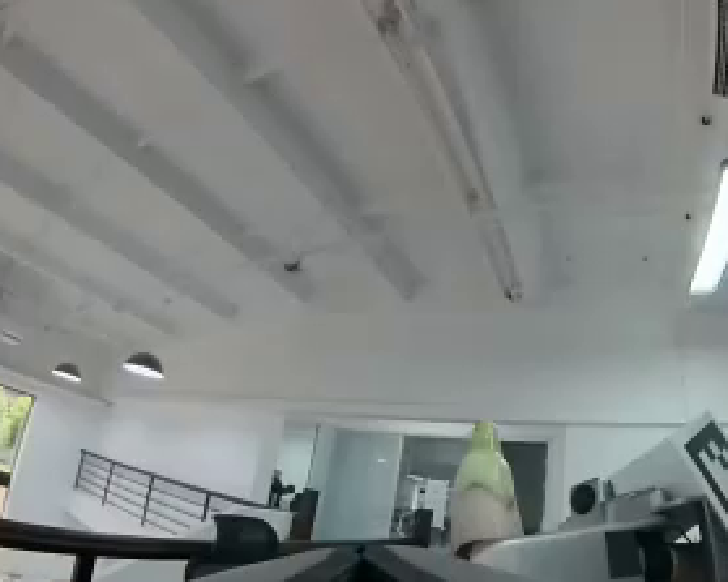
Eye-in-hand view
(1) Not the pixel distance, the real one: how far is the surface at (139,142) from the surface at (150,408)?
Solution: 448 cm
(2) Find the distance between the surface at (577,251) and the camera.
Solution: 301 cm
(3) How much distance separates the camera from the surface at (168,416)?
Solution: 549 cm
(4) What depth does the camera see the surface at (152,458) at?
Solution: 523 cm
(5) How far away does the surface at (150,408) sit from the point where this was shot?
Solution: 580 cm
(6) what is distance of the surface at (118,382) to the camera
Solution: 632 cm
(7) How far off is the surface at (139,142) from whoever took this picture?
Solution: 313 cm
